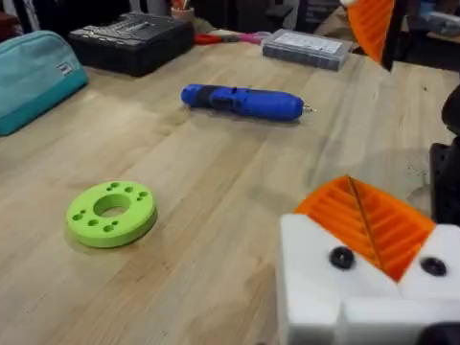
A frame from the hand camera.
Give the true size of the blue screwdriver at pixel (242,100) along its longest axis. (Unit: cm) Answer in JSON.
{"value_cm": 21.0}
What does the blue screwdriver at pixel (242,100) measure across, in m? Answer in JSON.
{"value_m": 0.045}
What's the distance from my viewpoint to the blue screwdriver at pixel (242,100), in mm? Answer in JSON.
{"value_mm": 568}
